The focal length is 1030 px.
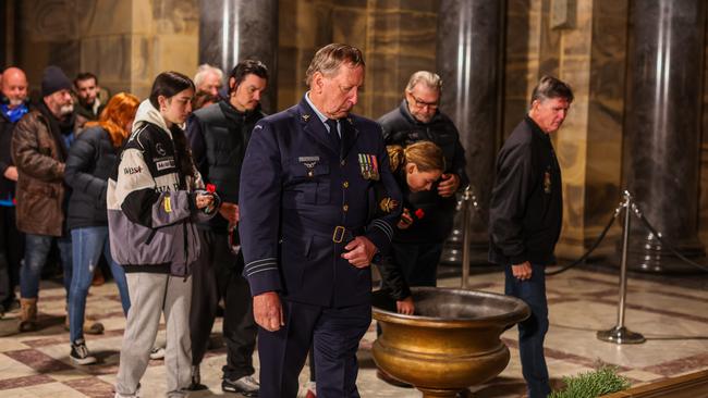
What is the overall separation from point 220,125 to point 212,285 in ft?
2.90

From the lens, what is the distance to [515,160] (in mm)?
5148

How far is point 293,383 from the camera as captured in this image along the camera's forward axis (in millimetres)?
3879

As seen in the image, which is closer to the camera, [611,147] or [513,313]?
[513,313]

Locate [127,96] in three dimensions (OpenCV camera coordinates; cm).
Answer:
(-131, -60, 598)

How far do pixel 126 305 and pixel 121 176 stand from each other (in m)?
1.85

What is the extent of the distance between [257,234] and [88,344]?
11.6 ft

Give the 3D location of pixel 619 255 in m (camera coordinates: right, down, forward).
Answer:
(2.80, 0.59, 10.88)

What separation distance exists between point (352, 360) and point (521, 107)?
29.0 ft

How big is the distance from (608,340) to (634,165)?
139 inches

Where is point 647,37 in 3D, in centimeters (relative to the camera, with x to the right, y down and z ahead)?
(298, -164, 1045)

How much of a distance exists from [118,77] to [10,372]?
4636mm

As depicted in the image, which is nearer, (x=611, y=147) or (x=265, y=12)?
(x=265, y=12)

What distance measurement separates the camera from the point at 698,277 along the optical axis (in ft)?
33.8

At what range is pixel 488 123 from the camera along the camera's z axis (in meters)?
10.4

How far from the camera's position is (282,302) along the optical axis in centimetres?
382

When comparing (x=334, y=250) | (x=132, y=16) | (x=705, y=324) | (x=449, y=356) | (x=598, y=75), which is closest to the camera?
(x=334, y=250)

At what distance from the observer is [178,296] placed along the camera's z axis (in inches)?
192

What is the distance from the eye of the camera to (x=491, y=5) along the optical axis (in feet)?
34.3

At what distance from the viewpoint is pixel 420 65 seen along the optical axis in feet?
39.5

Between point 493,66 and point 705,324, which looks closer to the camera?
point 705,324

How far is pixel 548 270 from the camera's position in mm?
10969

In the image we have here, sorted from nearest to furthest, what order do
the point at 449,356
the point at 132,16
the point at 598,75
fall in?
1. the point at 449,356
2. the point at 132,16
3. the point at 598,75
